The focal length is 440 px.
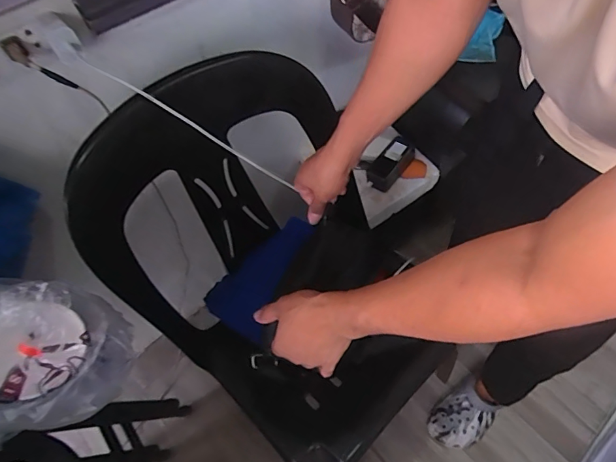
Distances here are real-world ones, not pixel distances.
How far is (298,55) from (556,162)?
0.529 m

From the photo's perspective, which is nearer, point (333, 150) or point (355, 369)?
point (333, 150)

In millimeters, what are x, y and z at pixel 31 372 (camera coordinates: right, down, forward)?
(-223, 115, 402)

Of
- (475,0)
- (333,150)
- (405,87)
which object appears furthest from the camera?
(333,150)

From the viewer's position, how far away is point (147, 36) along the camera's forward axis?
0.625 meters

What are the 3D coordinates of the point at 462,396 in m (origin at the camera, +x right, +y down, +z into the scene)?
(0.361, 0.383, 0.995)

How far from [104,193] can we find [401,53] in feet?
1.244

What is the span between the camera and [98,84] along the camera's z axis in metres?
0.664

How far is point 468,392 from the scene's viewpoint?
0.992 m

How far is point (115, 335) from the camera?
48.2 centimetres

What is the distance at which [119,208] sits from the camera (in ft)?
1.869

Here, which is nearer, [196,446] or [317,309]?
[317,309]

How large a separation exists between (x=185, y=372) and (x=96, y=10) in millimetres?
847

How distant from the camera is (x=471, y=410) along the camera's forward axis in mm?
988

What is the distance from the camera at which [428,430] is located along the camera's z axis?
1005mm

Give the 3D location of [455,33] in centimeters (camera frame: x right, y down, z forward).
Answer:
(15.5, -20.6, 43.8)

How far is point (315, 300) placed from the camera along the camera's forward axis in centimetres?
48.6

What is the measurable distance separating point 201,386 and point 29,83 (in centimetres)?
80.4

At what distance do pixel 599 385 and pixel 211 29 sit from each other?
1.136 meters

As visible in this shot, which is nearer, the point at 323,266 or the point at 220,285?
the point at 323,266

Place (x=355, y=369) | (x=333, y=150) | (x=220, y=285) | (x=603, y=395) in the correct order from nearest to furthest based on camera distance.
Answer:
(x=333, y=150) → (x=355, y=369) → (x=220, y=285) → (x=603, y=395)

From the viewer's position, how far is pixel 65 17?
0.556 metres

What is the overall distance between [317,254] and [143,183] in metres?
0.240
